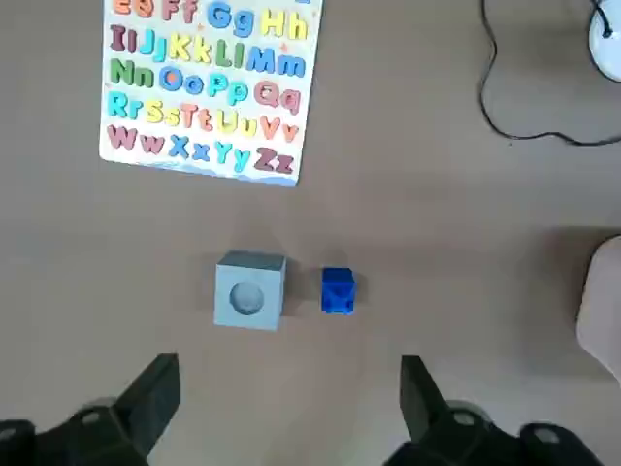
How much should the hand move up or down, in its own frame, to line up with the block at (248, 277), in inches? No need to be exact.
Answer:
down: 2 in
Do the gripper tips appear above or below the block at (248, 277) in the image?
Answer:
below
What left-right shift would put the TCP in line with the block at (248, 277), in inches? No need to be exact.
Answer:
left: 3 in
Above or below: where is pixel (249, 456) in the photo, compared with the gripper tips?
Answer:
below
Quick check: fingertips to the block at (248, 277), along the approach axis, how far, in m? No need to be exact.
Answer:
0.36 m
